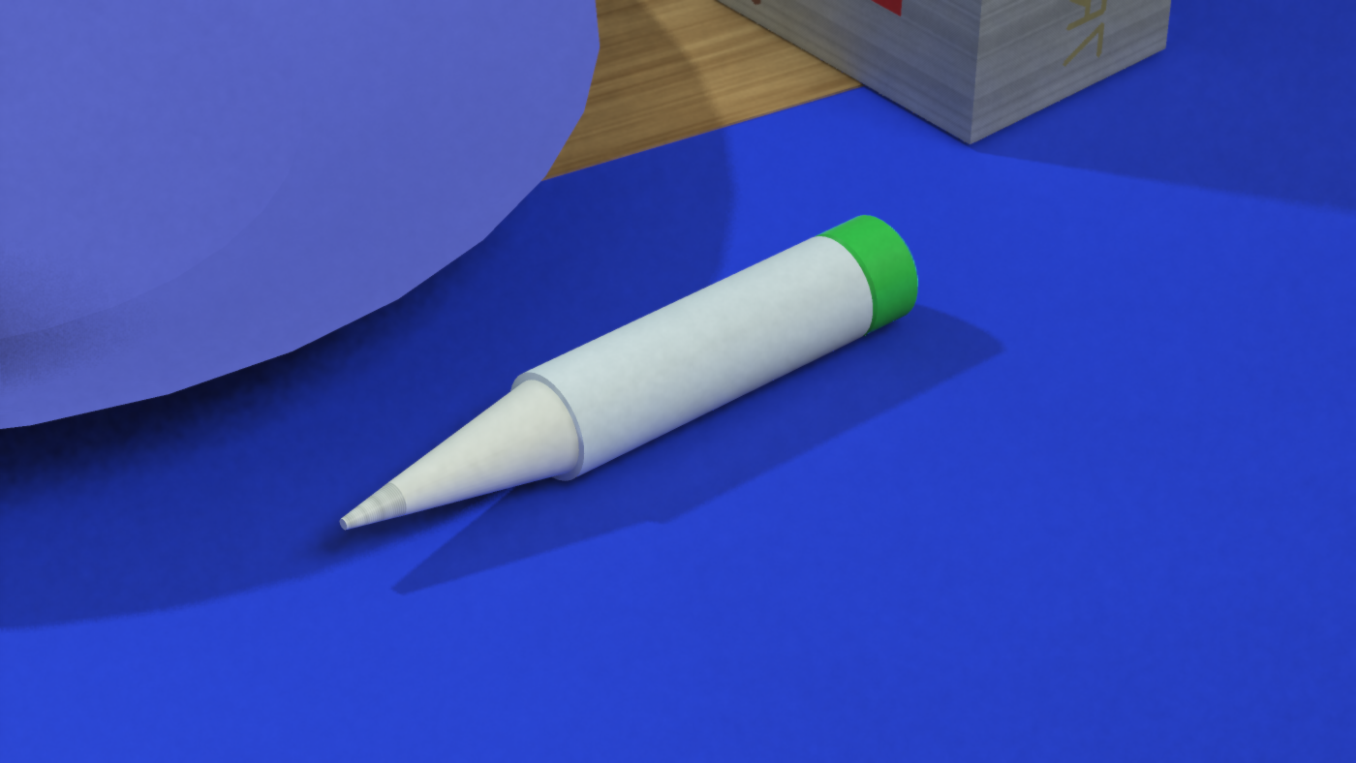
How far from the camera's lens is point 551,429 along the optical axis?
58.6 centimetres

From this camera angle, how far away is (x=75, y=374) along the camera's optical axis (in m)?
0.589

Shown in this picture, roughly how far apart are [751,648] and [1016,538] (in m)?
0.048

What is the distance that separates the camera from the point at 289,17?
0.694m

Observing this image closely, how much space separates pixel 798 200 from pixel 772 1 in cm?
5.4

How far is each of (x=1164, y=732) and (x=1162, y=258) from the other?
120 mm

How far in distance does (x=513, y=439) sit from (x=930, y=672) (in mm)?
71

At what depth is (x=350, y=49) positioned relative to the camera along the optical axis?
2.239ft

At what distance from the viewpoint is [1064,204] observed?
663 millimetres

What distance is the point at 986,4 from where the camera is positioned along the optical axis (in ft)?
2.165

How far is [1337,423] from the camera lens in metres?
0.614

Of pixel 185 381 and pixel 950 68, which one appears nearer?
pixel 185 381

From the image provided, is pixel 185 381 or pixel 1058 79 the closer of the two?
pixel 185 381

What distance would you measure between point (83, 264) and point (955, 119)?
0.151 m

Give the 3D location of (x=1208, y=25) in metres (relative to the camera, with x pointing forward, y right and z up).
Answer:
(0.712, 0.095, 0.064)

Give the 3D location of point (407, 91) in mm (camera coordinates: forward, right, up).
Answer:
(666, -46, 49)

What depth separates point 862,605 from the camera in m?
0.575

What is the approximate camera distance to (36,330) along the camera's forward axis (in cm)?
61.8

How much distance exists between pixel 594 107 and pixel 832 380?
8.8 cm

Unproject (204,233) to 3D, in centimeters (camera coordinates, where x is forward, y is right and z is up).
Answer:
(64.1, -7.7, 2.4)
